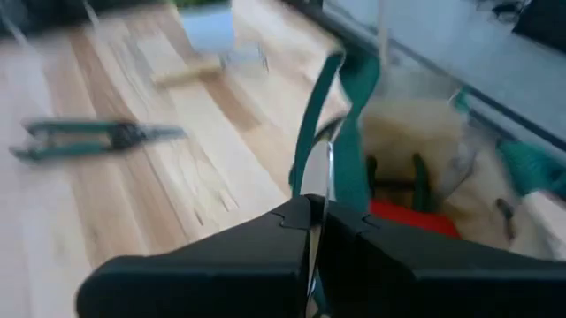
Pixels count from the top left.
* **the surface at <223, 106> depth value:** 36.2 centimeters
* **camera depth of the surface at <172, 34>:** 46.5 centimeters
* **the surface at <257, 161> vs the surface at <395, 47> farther:** the surface at <395, 47>
* **greater camera distance (the surface at <75, 170>, the surface at <474, 49>):** the surface at <474, 49>
